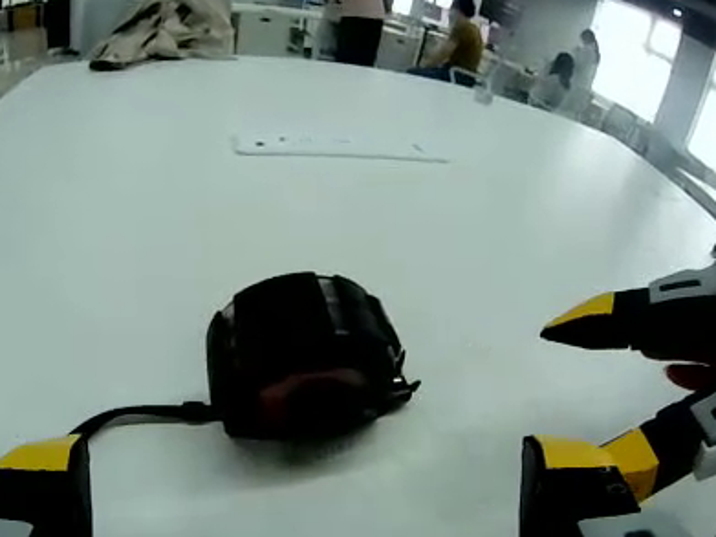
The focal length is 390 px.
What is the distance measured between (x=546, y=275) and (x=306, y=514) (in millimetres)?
324

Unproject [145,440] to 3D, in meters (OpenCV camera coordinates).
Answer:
(-0.107, 0.090, 0.164)

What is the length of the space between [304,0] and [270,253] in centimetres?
543.1

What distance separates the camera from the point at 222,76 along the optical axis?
66.6 centimetres

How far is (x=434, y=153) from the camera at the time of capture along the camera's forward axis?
1.835 feet

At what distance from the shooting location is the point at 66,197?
288mm

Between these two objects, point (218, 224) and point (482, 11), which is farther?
point (482, 11)

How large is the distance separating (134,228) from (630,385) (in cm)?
45.3

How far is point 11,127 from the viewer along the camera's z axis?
0.369 meters

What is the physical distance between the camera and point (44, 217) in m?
0.261

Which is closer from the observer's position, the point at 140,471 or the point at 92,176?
the point at 140,471

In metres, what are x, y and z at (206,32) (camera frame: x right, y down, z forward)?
(-0.374, -0.599, 0.797)

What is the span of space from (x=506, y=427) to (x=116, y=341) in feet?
0.823

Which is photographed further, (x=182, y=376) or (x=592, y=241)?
(x=592, y=241)

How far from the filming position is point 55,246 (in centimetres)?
24.2

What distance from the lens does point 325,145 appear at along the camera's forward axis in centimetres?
47.9

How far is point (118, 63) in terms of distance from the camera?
62.0 centimetres

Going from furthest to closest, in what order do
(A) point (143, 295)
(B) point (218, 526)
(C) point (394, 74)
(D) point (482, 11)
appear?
(D) point (482, 11)
(C) point (394, 74)
(A) point (143, 295)
(B) point (218, 526)

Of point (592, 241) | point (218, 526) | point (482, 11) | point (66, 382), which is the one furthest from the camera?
point (482, 11)

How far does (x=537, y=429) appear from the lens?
0.741 feet

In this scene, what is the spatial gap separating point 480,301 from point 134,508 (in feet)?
0.940

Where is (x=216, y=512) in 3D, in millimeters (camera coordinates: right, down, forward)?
(-64, 117, 149)

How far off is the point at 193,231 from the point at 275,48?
9.997 feet
